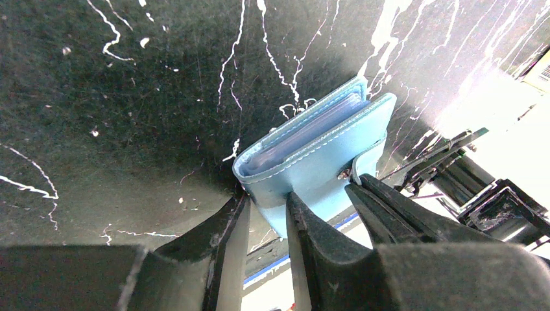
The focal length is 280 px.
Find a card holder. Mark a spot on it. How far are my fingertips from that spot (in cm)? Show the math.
Where the fingertips would meet: pixel (265, 191), depth ~ 14.9 cm
Card holder: pixel (311, 155), depth ~ 12.1 cm
Forward = object depth - fingertip depth = 12.1 - 14.9 = -2.8 cm
Right of the fingertips ~ 2.0 cm
Down from the fingertips ~ -1.9 cm
Distance = sqrt(forward**2 + right**2 + down**2) = sqrt((-2.8)**2 + 2.0**2 + (-1.9)**2) = 3.9 cm
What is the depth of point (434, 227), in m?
0.119
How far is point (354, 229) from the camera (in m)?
0.395
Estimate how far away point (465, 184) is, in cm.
37.6
